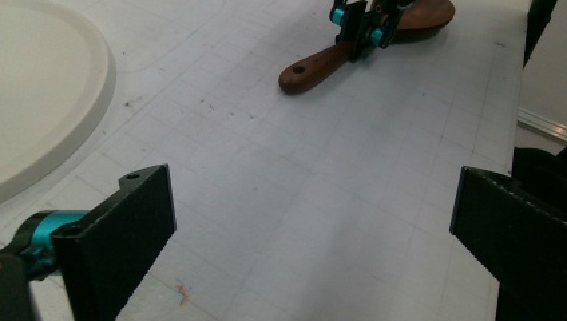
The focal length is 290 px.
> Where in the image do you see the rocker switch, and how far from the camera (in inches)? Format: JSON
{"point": null, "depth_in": null}
> Point to the spoon, then give the depth in inches. Format: JSON
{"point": [321, 63], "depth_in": 8.9}
